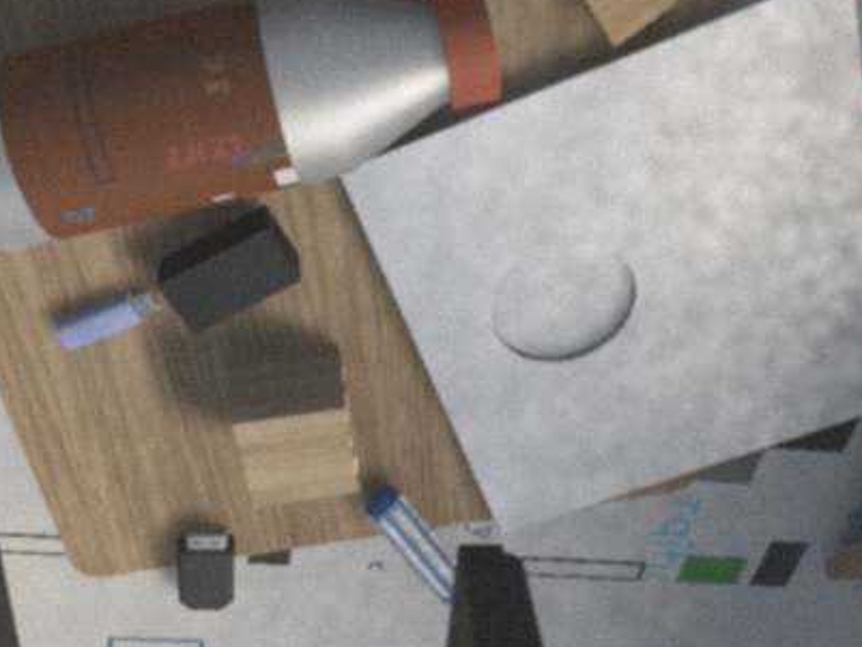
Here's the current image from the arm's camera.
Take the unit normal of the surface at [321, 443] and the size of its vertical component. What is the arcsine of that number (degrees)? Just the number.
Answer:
90
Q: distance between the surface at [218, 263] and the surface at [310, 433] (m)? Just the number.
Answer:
0.063
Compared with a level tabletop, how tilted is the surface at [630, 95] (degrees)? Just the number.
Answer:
0
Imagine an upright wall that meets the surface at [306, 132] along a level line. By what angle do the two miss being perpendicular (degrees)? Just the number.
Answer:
5
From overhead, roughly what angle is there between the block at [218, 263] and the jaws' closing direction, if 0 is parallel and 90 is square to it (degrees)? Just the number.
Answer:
30
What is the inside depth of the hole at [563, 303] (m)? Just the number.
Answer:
0.004
